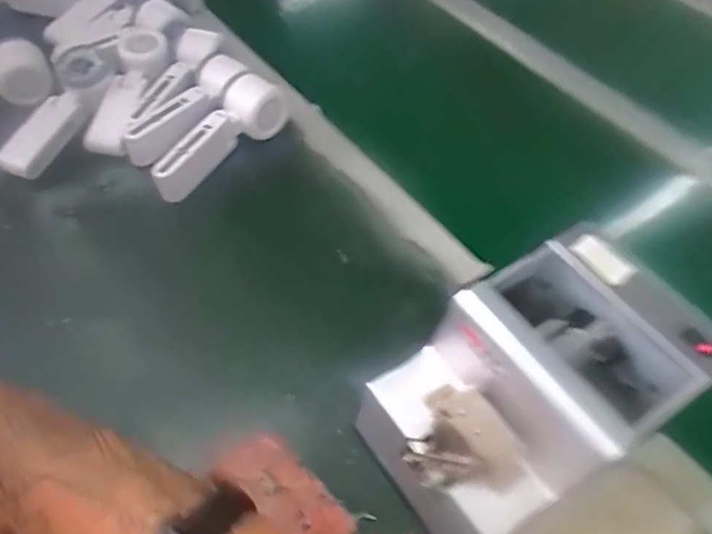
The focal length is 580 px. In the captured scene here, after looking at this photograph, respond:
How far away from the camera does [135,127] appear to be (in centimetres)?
53.9

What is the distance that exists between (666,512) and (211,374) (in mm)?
437

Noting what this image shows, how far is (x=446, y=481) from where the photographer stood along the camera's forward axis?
14.36 inches

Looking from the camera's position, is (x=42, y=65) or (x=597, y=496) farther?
(x=42, y=65)

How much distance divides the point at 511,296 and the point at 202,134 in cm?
32.1

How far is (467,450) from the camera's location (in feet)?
1.182

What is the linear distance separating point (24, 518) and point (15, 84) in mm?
463

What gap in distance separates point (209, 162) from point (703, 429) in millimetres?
532

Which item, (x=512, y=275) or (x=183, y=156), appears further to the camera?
(x=183, y=156)

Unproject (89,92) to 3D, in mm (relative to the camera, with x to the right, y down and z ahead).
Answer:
(-276, -180, 571)

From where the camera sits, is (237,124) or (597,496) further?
(237,124)

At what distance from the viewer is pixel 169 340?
0.614m

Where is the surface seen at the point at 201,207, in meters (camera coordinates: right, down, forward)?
(-0.154, -0.059, 0.559)

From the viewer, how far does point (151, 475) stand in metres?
0.282

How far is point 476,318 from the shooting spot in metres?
0.371

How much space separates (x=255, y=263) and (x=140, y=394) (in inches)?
8.23

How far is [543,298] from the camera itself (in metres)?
0.427

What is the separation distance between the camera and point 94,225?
53.1cm

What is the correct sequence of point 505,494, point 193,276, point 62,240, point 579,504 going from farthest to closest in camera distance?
point 193,276 → point 62,240 → point 579,504 → point 505,494

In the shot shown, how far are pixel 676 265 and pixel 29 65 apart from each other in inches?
26.22

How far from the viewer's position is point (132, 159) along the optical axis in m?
0.544

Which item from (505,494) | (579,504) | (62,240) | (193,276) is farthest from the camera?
(193,276)

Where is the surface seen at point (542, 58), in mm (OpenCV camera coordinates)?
(416, -474, 1386)
